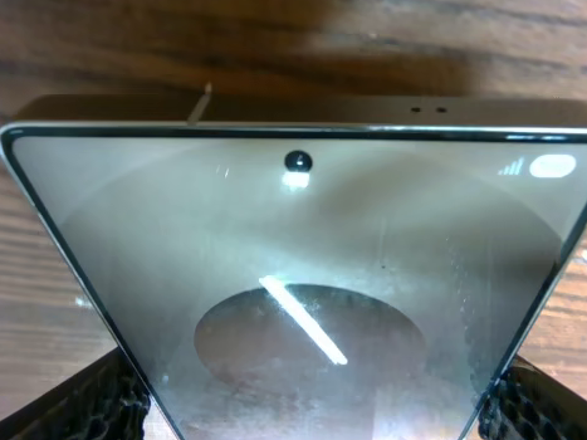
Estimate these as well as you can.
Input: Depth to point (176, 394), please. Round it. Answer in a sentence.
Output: It's about 4 inches away.
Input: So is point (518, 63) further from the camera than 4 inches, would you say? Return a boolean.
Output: False
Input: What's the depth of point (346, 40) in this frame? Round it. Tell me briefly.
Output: 3 inches from the camera.
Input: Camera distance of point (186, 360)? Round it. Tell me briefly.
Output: About 3 inches from the camera.
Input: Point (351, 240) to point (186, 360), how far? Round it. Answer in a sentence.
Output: I get 2 inches.
